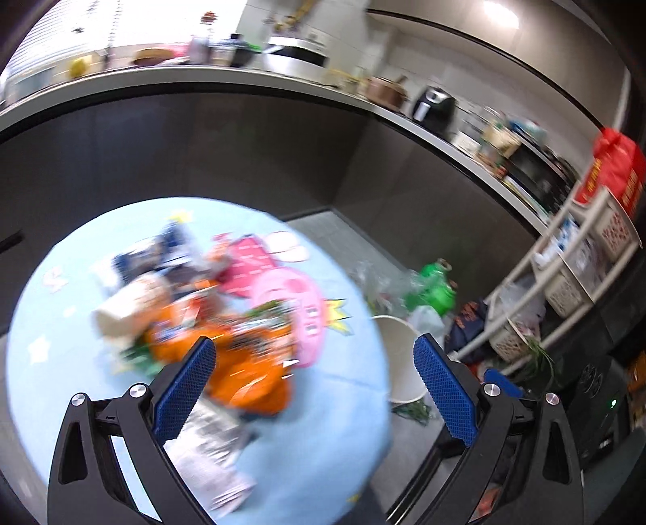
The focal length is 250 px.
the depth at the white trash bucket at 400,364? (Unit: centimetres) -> around 54.7 cm
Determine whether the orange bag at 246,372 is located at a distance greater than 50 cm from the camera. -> no
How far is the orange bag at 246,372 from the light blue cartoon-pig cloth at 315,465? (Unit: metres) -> around 0.129 m
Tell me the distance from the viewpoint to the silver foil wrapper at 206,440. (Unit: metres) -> around 0.185 m
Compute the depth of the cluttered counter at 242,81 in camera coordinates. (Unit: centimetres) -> around 63.1 cm
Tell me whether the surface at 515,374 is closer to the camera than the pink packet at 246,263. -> no
